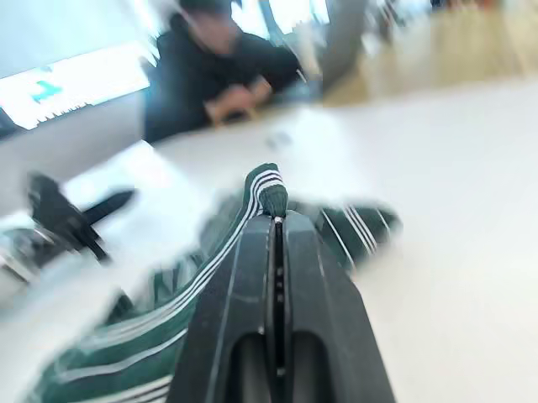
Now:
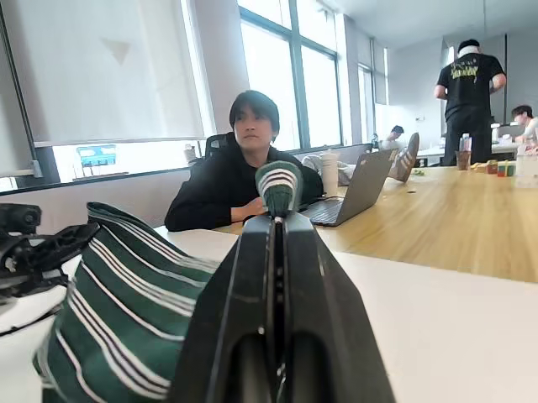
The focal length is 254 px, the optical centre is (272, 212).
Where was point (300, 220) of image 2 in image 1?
on the gripper
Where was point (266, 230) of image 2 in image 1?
on the gripper
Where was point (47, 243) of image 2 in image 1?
moved
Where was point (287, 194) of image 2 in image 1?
on the gripper
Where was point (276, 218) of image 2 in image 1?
on the gripper
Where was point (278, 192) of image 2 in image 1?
on the gripper
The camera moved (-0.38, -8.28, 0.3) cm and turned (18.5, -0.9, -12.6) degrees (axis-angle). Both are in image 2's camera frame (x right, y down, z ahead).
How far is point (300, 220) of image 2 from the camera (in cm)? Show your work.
Match in image 1: it moves with the camera, so can't triangulate
Estimated depth ≈ 8.7 cm
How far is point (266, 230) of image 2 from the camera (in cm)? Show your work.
Match in image 1: it moves with the camera, so can't triangulate
Estimated depth ≈ 8.0 cm
